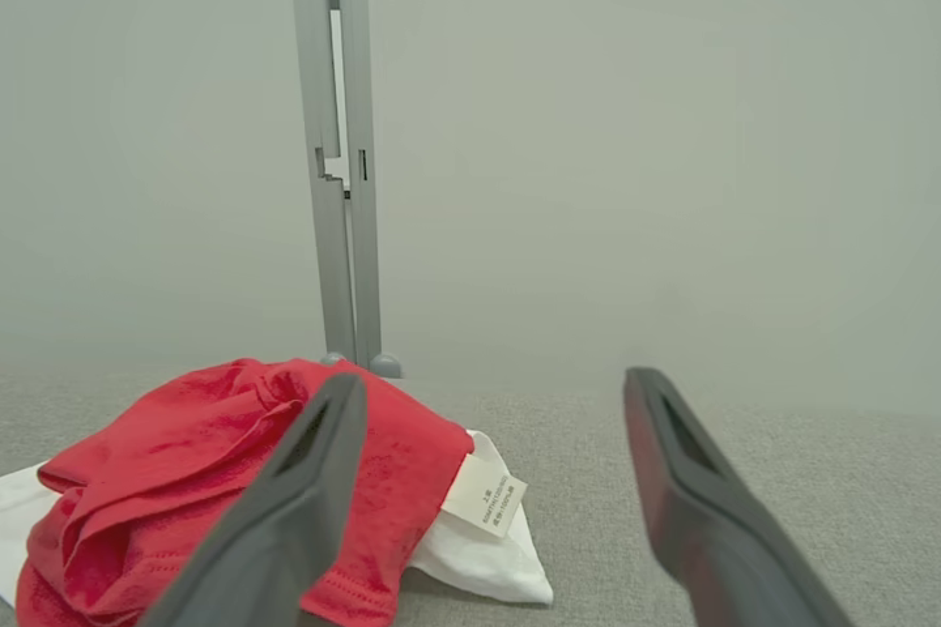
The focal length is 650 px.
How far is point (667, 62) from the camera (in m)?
0.69
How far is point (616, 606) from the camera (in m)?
0.29
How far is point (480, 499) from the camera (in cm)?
27.8
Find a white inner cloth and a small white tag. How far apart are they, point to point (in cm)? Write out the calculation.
White inner cloth: pixel (486, 564), depth: about 27.9 cm
Small white tag: pixel (486, 493), depth: about 27.9 cm
Difference across the image: about 3.1 cm
Depth difference = 27.9 - 27.9 = 0.0 cm
Straight-line distance = sqrt(difference across the image^2 + depth difference^2) = sqrt(3.1^2 + 0.0^2) = 3.1 cm
